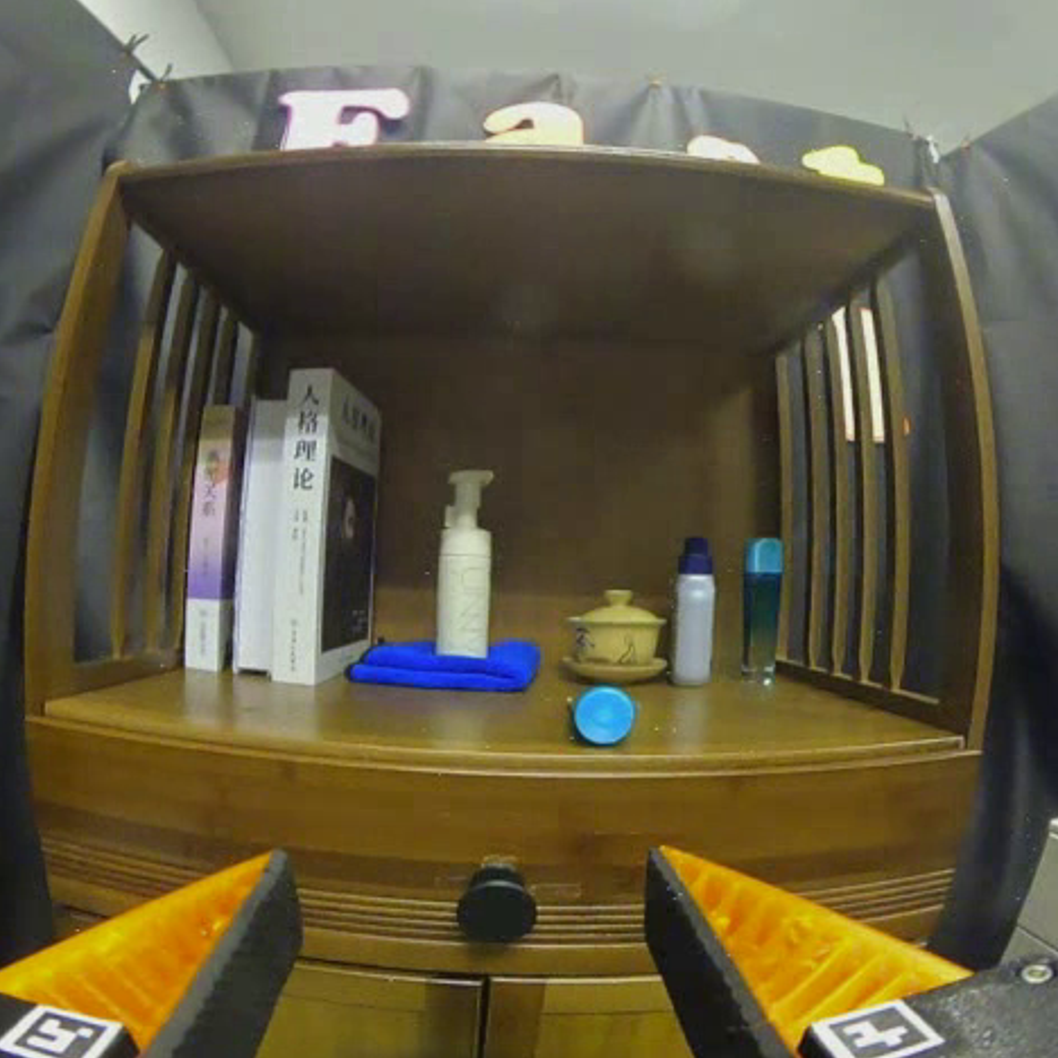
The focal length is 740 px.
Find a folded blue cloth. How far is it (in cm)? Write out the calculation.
Pixel: (444, 668)
Opposite edges: (353, 664), (539, 664)
Size in pixels = 539 - 353 = 186 px
Actual size: about 13.9 cm
Depth = focal length * actual size / size in pixels = 740 * 13.9 / 186 = 55.3 cm
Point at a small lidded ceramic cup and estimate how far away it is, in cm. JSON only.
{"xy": [616, 634], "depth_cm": 56.9}
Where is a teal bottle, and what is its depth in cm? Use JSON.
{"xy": [762, 606], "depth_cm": 60.0}
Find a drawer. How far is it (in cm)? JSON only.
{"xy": [270, 826], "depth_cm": 33.0}
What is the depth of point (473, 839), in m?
0.326
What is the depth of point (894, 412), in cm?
43.5
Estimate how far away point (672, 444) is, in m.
0.699
